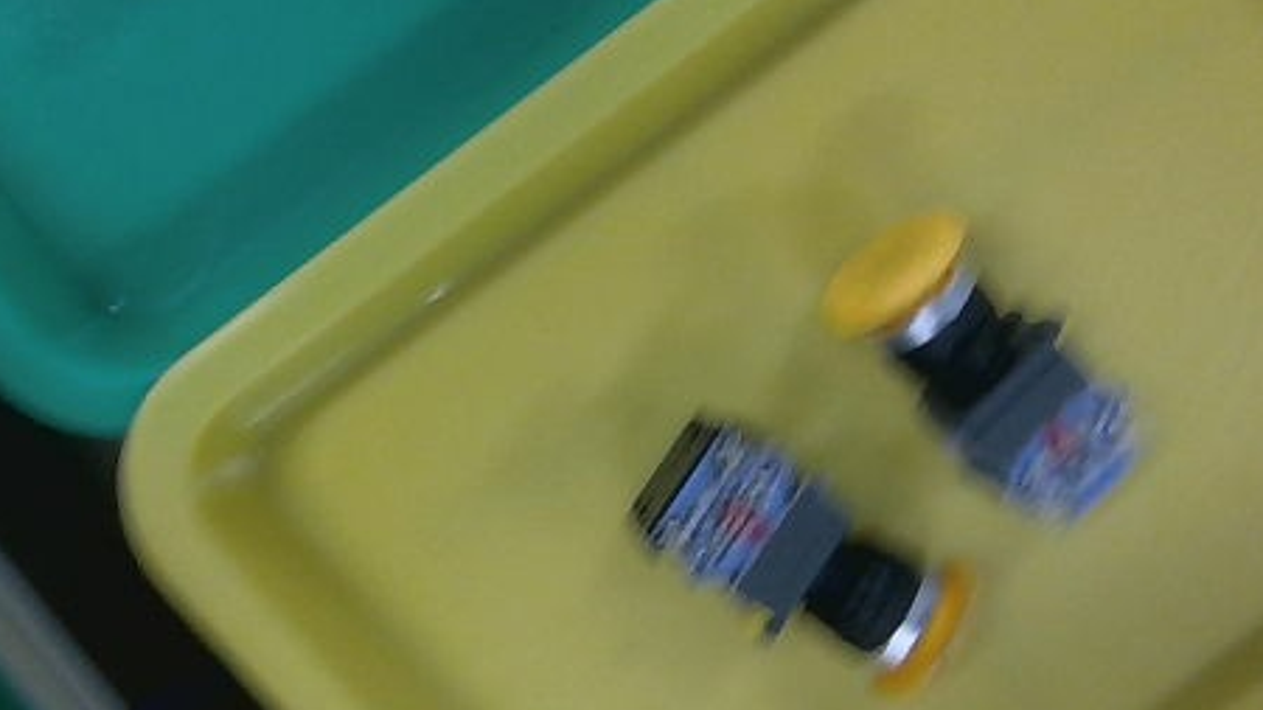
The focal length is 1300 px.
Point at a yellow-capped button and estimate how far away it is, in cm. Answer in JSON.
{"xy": [888, 282], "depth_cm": 30.6}
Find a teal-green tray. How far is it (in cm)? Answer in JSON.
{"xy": [88, 152], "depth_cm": 29.8}
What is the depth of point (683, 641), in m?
0.32
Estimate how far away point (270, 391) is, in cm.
28.8
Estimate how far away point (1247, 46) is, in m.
0.32
